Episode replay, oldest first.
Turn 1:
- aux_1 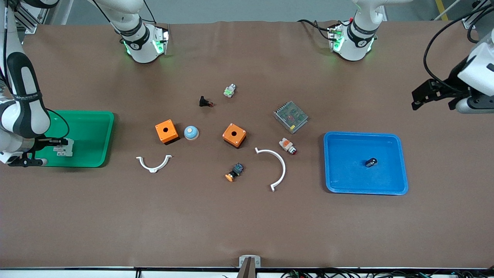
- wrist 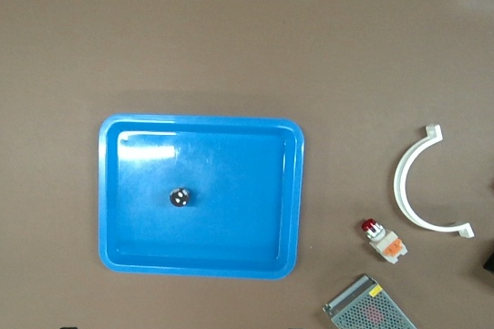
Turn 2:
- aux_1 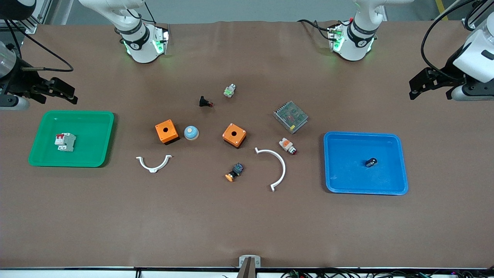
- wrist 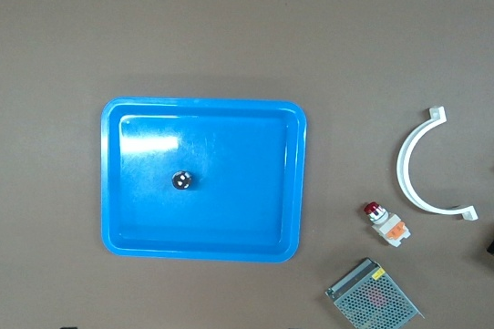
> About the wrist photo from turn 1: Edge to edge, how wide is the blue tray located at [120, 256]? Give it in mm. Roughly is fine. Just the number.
335
